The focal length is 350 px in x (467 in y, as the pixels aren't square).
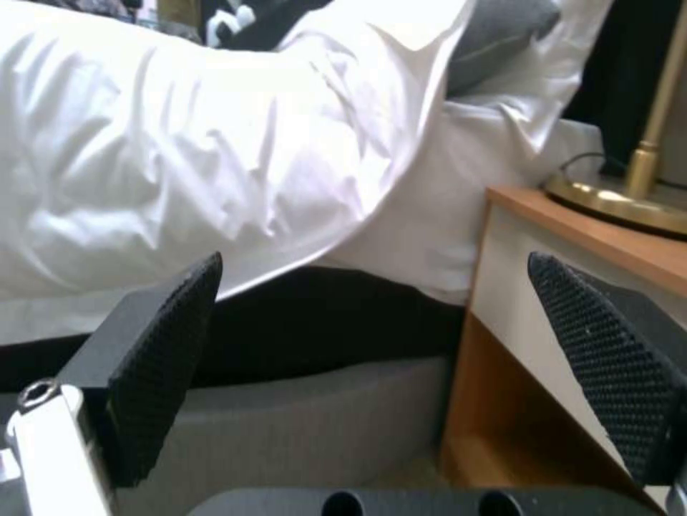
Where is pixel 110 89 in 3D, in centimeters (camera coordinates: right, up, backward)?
(-23.7, 12.8, -35.1)

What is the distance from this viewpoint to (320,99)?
0.41 metres

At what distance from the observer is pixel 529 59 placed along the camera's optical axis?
0.56 metres

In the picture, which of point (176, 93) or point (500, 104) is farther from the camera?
point (500, 104)

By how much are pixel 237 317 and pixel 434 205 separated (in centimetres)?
32.6

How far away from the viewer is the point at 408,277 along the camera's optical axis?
0.56 meters

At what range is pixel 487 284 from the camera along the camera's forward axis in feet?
1.86

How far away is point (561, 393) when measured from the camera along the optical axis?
17.66 inches

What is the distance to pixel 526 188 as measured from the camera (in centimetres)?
57.7

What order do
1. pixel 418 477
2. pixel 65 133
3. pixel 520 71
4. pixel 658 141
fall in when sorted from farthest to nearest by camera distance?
pixel 418 477, pixel 520 71, pixel 658 141, pixel 65 133

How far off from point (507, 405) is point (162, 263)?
2.169ft

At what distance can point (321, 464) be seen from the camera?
58.8 cm

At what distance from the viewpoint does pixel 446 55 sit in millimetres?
395

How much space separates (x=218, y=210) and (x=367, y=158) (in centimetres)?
17.4

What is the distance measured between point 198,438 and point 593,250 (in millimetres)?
541

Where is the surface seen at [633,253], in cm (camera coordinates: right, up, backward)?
(29.7, 0.4, -35.0)

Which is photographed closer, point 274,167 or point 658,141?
point 274,167

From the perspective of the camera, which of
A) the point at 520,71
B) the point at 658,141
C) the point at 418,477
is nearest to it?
the point at 658,141

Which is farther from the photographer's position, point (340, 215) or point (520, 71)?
point (520, 71)

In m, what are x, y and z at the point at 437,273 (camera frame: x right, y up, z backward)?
(0.157, -0.019, -0.581)

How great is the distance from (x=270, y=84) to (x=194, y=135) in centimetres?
9.4

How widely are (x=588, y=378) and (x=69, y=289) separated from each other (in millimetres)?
469

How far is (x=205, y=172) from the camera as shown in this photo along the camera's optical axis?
36.5 cm
